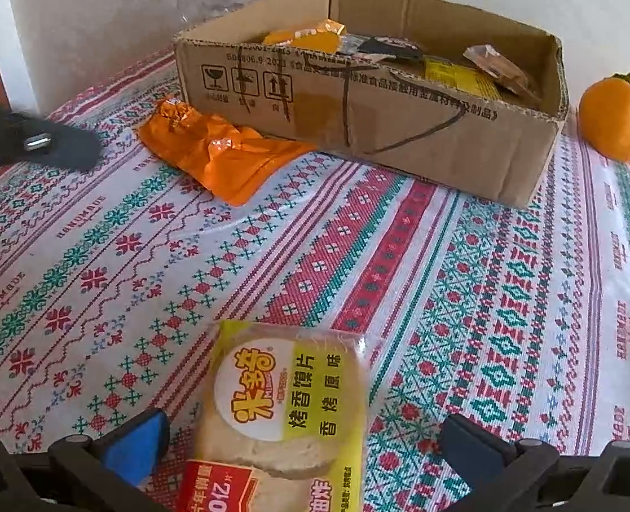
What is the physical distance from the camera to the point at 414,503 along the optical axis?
0.12m

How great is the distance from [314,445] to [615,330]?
17.3cm

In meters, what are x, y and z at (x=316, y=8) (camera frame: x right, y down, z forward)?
(0.002, -0.270, 0.398)

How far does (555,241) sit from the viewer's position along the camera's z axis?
0.738 ft

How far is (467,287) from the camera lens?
19.5cm

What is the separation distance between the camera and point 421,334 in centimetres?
17.5

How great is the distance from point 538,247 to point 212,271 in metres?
0.18

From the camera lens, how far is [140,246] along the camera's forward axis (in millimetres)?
208

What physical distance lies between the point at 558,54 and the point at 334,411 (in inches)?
13.08

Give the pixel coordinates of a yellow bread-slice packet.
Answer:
[290,411]

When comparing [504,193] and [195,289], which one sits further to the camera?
[504,193]

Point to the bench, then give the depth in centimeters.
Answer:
(518,292), 19.4 centimeters

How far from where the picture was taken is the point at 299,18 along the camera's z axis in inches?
14.92

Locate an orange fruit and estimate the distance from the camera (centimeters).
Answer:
[617, 118], 28.6 centimeters

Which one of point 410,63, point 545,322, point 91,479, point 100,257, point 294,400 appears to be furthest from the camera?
point 410,63

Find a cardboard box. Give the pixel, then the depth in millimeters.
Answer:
(377,118), 228 millimeters

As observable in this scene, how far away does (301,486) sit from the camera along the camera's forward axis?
0.11m

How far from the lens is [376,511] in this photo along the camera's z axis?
122 mm

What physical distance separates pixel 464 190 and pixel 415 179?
32 millimetres

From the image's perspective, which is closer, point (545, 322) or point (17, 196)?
point (545, 322)

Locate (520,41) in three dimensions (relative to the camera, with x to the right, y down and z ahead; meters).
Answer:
(0.204, -0.225, 0.348)
